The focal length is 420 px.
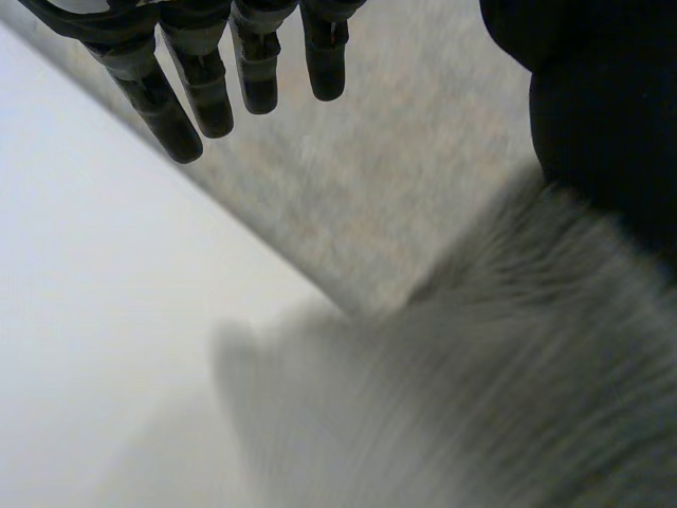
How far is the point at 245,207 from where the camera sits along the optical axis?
544 millimetres

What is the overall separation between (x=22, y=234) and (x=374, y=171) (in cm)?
45.2

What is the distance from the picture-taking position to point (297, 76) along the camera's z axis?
1.624 ft

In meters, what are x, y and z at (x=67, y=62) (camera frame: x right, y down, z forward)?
(-0.325, -0.233, 0.491)

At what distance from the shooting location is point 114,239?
1.730 ft

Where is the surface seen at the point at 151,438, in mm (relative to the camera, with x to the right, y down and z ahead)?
(-270, 261, 593)

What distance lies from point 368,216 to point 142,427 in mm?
436

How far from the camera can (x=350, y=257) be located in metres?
0.548

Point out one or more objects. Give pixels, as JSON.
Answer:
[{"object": "grey towel", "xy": [476, 393]}]

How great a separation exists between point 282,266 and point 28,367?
1.249ft

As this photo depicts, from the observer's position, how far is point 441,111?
0.490 m

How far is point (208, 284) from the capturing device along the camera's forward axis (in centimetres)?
54.2

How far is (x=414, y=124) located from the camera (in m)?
0.496

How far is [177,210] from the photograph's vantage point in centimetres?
52.1

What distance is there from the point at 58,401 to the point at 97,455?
3.85 inches
